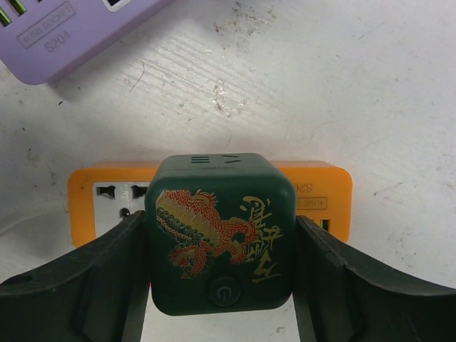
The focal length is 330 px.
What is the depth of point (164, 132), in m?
0.207
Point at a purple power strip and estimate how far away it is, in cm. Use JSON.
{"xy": [46, 40], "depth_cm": 16.7}
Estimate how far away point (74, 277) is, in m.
0.074
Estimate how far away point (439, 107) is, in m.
0.206
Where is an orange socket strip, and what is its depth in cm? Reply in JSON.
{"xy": [322, 180], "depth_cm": 17.9}
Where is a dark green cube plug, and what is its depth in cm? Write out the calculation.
Pixel: (220, 200)
Edge pixels: (148, 236), (294, 231)
Size in pixels = √((294 − 148)² + (236 − 231)²) = 146 px
Real size ≈ 5.2 cm
Depth = focal length × real size / size in pixels = 330 × 5.2 / 146 = 11.8 cm
